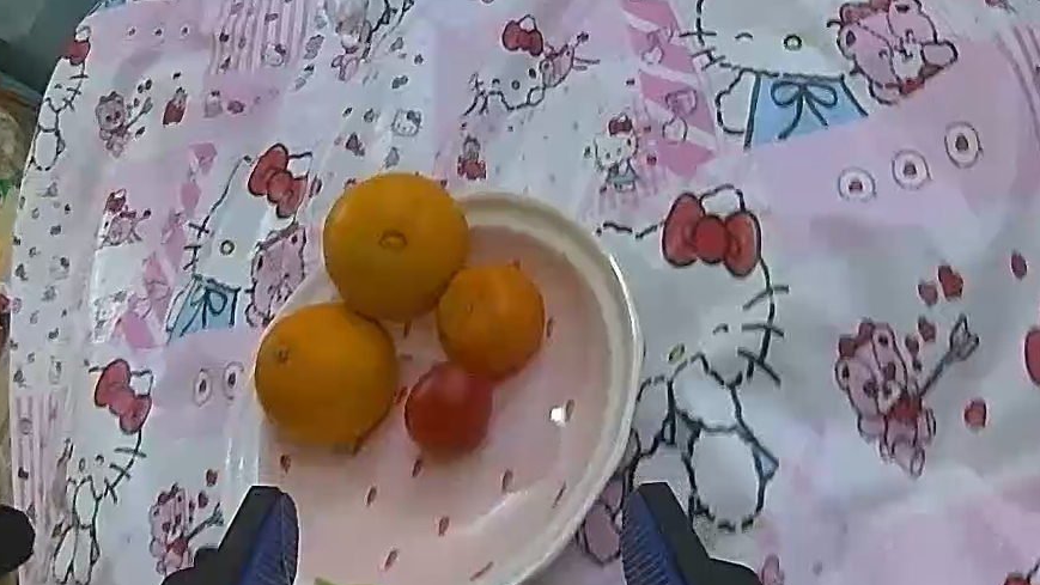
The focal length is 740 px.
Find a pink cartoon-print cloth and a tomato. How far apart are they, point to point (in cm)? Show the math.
Pink cartoon-print cloth: pixel (961, 29), depth ≈ 22.3 cm
Tomato: pixel (449, 407), depth ≈ 28.2 cm
Difference across the image ≈ 24.8 cm
Depth difference = 28.2 - 22.3 = 5.9 cm
Total distance = √(difference across the image² + depth difference²) = √(24.8² + 5.9²) = 25.5 cm
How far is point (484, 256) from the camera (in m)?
0.324
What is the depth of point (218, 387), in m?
0.373
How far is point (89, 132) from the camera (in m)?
0.528
